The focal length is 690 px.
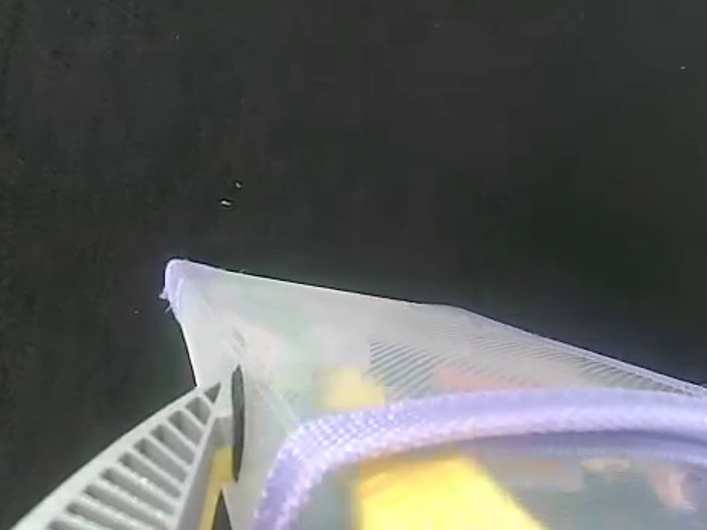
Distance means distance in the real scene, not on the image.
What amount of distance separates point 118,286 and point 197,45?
110mm

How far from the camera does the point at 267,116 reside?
1.003ft

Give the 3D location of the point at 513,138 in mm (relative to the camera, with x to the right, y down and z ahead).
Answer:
(75, -59, 332)

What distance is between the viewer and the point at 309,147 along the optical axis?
12.16 inches

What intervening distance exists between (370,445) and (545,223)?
0.828 feet

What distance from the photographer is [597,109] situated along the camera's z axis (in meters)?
0.34

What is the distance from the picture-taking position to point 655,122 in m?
0.35

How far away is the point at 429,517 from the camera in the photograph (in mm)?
90

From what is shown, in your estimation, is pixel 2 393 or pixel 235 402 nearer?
pixel 235 402

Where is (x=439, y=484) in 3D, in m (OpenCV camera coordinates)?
(0.012, 0.030, 0.096)

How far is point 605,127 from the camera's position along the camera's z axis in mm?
342

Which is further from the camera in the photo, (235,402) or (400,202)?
(400,202)

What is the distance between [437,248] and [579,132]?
0.299ft

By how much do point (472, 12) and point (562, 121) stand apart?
0.07 m

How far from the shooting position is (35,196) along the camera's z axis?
0.28m

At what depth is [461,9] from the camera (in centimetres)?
33.1

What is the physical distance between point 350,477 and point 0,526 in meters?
0.23

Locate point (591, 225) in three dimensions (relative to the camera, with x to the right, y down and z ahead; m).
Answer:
(0.112, -0.019, 0.336)

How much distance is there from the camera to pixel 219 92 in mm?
302

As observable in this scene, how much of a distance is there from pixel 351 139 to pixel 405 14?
65 millimetres
